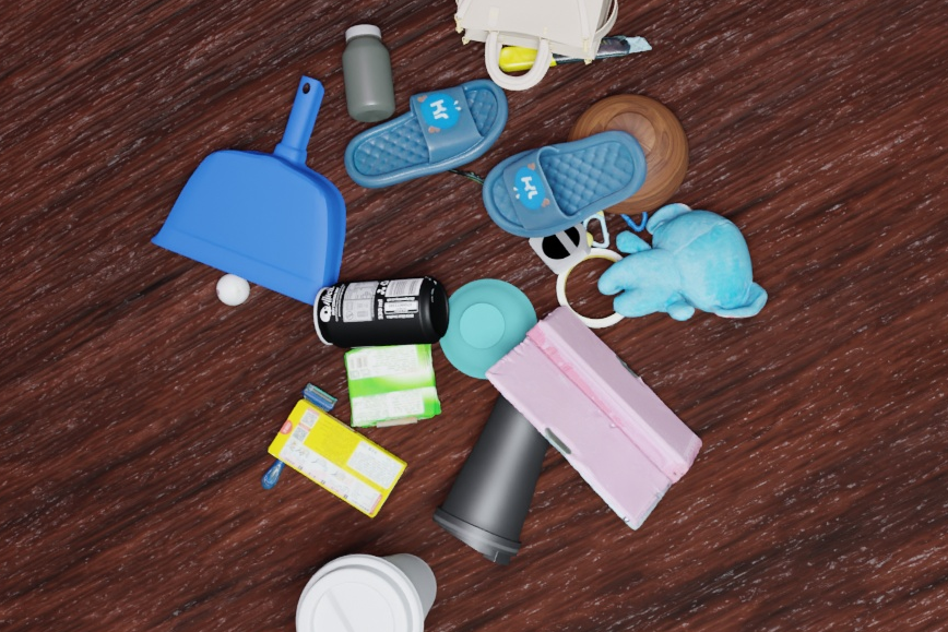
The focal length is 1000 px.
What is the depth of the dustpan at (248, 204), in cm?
124.4
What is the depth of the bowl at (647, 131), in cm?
116.7
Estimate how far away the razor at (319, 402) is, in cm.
123.2
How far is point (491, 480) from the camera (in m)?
1.101
